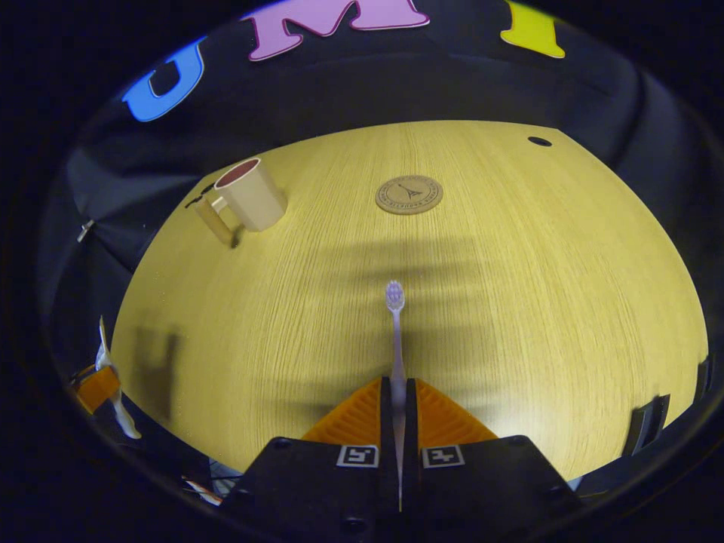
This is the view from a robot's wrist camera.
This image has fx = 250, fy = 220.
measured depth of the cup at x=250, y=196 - 29.6 centimeters
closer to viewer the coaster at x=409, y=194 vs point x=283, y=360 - Point x=283, y=360
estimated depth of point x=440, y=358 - 18.2 centimeters
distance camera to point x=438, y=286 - 22.1 centimeters
